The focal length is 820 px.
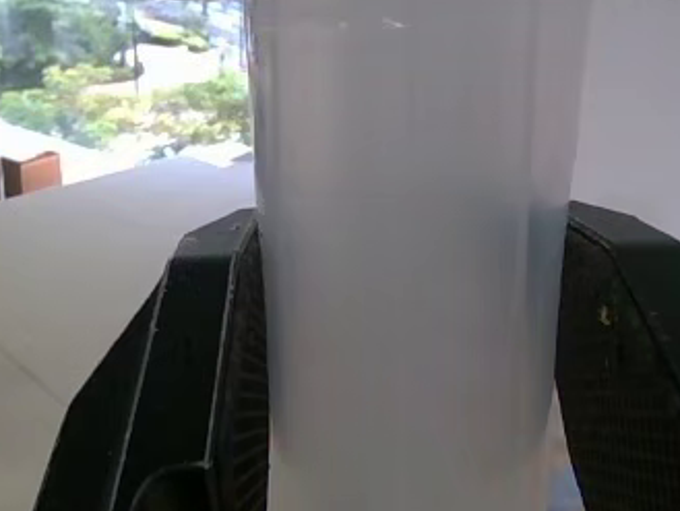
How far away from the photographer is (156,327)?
0.073m

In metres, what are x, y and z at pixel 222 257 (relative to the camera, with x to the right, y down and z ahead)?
(-0.012, 0.000, 0.083)

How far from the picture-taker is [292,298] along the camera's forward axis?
3.43 inches

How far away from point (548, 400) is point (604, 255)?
0.80 inches

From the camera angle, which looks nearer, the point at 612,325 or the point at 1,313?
the point at 612,325

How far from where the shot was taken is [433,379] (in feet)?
0.281

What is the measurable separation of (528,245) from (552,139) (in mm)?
11

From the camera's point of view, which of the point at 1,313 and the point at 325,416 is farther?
the point at 1,313

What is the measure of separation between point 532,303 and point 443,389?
0.042ft

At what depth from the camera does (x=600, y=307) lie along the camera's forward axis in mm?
81

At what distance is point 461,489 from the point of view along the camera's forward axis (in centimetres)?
9.1

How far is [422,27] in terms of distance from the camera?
7.3 cm

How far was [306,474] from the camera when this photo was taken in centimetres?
9.2

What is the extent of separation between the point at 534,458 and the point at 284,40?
53 mm

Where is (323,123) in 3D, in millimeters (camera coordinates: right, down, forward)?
(-2, -13, 79)

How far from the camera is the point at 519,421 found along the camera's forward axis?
9.0cm

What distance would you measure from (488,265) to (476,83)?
0.72 inches

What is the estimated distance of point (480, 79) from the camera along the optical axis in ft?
0.246

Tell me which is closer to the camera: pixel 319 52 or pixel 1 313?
pixel 319 52

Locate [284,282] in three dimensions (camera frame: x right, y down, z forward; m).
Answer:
(-0.006, 0.003, 0.087)
